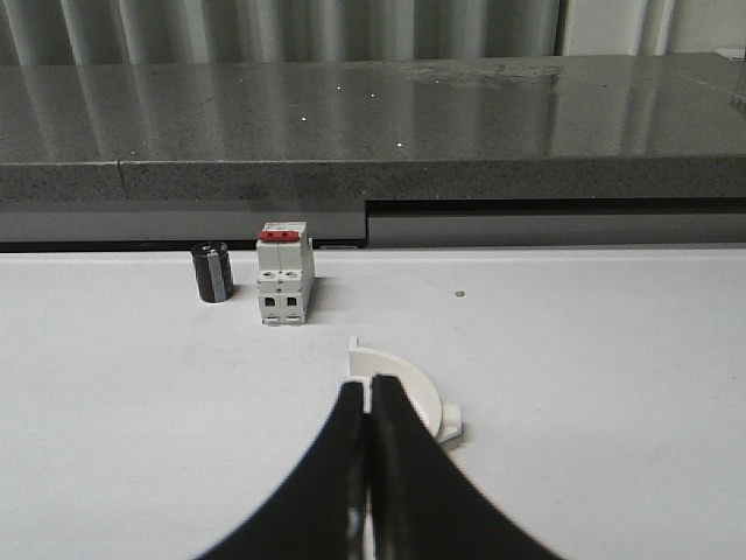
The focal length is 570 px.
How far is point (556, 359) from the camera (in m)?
0.42
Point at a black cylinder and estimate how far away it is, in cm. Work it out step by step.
Location: (211, 259)
Endpoints: (207, 241), (218, 301)
Size in the image = √((218 − 207)² + (301 − 241)²) = 61 px
True size ≈ 5.2 cm
Depth = focal length × true size / size in the image = 570 × 5.2 / 61 = 48.6 cm
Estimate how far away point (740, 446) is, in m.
0.34
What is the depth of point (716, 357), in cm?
41.5
